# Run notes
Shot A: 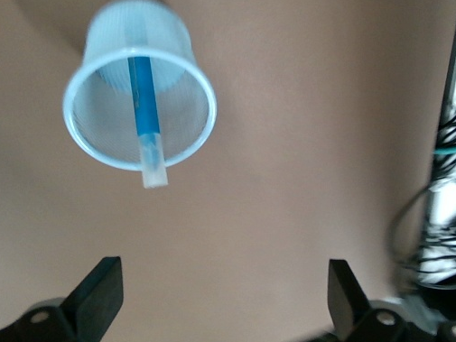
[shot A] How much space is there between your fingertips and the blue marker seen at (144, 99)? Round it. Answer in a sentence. The gap between the jaw tips and the blue marker seen at (144, 99) is about 13 cm.
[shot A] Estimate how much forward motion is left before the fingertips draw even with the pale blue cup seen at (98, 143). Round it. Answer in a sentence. The forward offset of the pale blue cup seen at (98, 143) from the gripper's fingertips along the gripper's axis is 8 cm.
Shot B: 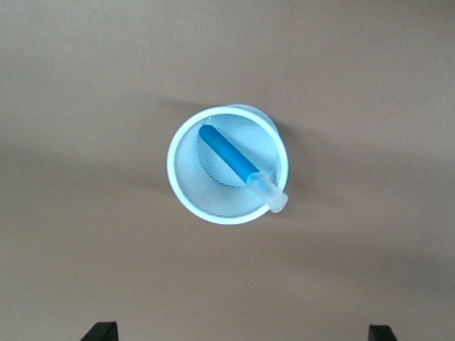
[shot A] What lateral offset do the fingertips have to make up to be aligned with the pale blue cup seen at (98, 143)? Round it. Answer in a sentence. Taken left-right from the claw, the pale blue cup seen at (98, 143) is located 9 cm to the left.
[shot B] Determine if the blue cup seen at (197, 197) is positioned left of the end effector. Yes.
